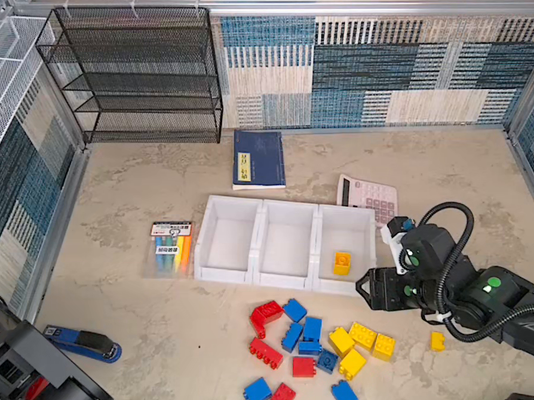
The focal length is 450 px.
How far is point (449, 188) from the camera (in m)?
1.110
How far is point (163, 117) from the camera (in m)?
1.222
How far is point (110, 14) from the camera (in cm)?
94.1
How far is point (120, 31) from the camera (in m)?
1.026
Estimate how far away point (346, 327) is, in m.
0.874
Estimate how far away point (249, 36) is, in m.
1.048
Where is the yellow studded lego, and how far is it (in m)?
(361, 334), 0.864 m
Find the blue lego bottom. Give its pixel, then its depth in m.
(345, 396), 0.805 m
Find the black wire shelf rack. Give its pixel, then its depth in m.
(128, 74), 1.113 m
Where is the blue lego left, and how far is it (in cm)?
(256, 393), 79.7 cm
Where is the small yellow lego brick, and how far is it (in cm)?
(439, 340), 86.4 cm
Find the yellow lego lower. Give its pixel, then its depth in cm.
(352, 364), 82.9 cm
